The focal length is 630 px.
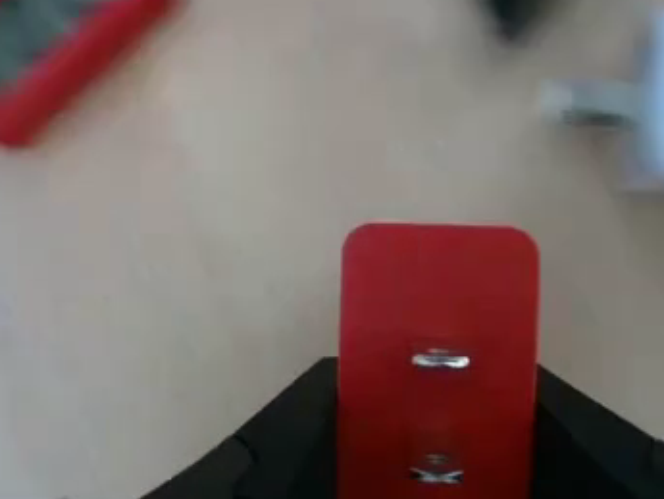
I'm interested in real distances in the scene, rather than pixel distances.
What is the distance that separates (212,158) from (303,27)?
40 millimetres

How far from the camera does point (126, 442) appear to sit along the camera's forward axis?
6.42 inches

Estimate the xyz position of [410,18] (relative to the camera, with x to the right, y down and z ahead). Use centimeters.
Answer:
(2.0, -5.7, 15.5)

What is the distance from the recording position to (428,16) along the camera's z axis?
0.154 m

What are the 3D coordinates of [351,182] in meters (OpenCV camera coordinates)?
(0.005, -0.016, 0.155)

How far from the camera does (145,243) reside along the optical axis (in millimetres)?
165

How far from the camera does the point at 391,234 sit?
0.085 m

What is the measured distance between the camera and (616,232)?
0.465ft

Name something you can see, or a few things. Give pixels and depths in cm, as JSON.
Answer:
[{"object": "red charger block", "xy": [437, 384], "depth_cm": 8.3}, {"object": "counter", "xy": [126, 311], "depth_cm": 16.5}]

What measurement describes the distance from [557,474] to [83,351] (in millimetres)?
130

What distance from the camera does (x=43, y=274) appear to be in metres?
0.171

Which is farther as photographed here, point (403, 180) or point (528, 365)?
point (403, 180)

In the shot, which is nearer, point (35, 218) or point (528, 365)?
point (528, 365)

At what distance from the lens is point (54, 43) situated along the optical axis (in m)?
0.161

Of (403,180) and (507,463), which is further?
(403,180)

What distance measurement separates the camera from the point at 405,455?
83 millimetres

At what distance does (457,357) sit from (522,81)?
0.090 meters
